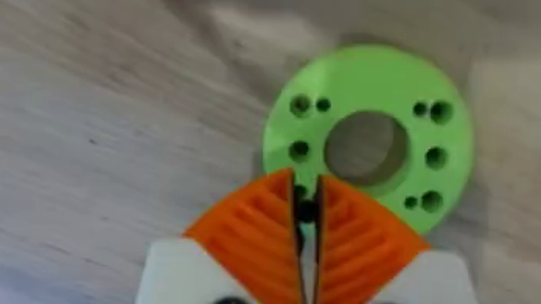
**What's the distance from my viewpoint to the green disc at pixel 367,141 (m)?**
0.258 m.

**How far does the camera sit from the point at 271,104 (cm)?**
Depth: 25.9 cm.

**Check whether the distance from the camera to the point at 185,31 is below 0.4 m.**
Yes.

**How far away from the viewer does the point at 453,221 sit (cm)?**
The camera is 26.5 cm from the point at 453,221.

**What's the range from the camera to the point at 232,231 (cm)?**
Its depth is about 16.6 cm.

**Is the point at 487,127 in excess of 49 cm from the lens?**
No.

